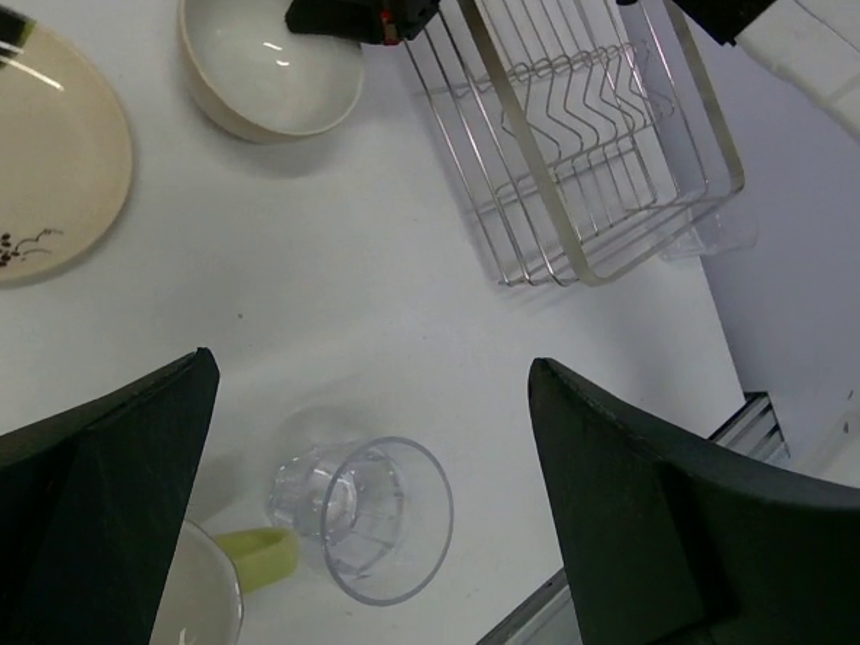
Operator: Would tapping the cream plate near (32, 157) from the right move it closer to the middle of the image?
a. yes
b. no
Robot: b.
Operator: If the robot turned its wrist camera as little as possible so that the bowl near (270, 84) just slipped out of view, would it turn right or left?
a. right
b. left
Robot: a.
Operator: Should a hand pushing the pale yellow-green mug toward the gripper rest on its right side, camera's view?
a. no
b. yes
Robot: a.
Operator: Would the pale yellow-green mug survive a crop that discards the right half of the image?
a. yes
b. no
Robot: a.
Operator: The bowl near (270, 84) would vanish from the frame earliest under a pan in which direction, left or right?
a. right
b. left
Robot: a.
